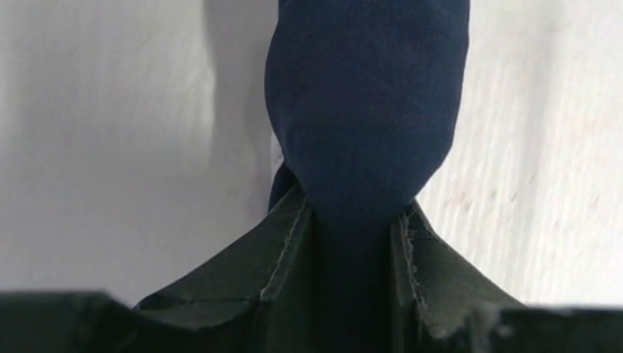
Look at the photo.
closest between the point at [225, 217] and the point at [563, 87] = the point at [225, 217]
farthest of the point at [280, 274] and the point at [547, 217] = the point at [547, 217]
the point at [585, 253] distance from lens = 0.210 m
